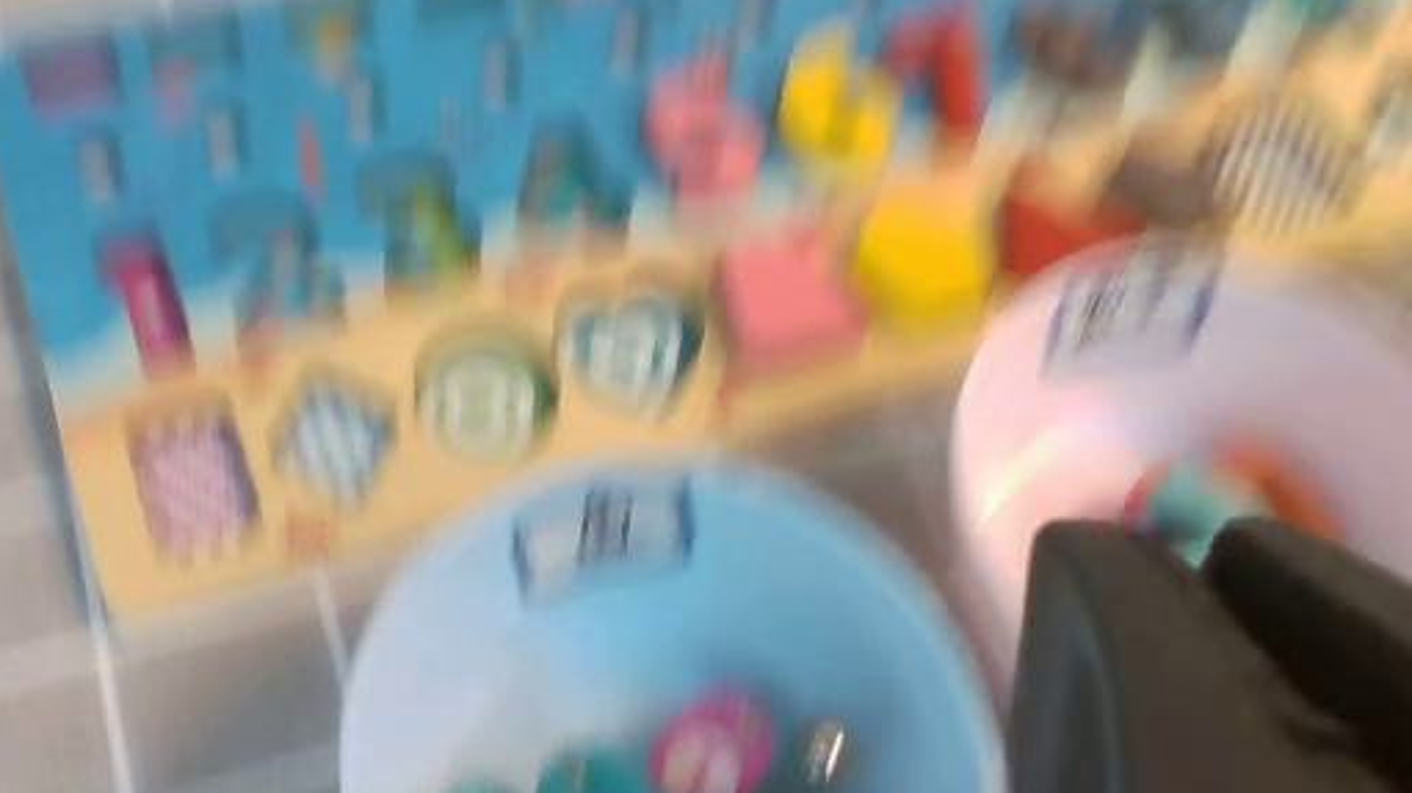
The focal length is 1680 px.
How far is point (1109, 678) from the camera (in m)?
0.093
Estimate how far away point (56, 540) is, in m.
0.405
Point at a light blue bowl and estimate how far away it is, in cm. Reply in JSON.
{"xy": [509, 647], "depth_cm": 36.6}
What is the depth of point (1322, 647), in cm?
10.0
